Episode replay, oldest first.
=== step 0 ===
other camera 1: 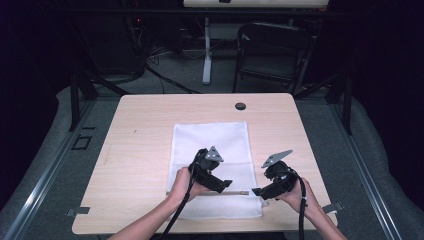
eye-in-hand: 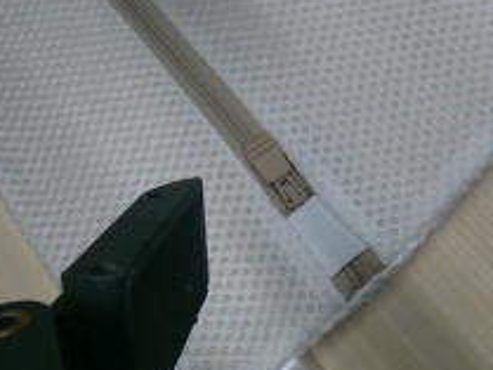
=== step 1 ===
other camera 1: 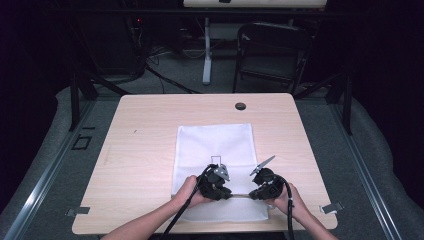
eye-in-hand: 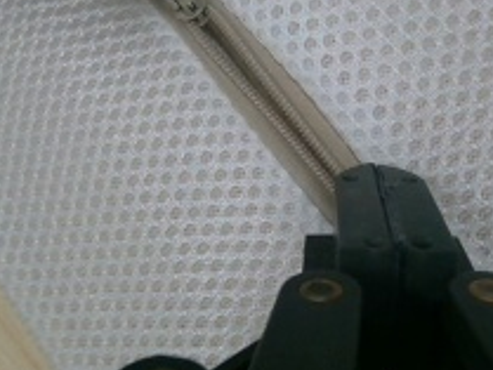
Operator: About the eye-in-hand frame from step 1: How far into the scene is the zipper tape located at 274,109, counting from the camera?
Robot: That's 10.5 centimeters.
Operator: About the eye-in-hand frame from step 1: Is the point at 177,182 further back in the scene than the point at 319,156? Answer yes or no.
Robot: yes
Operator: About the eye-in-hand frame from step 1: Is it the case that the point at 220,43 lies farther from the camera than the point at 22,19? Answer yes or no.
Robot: no
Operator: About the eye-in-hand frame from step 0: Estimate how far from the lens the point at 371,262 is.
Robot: About 16.0 centimeters from the camera.
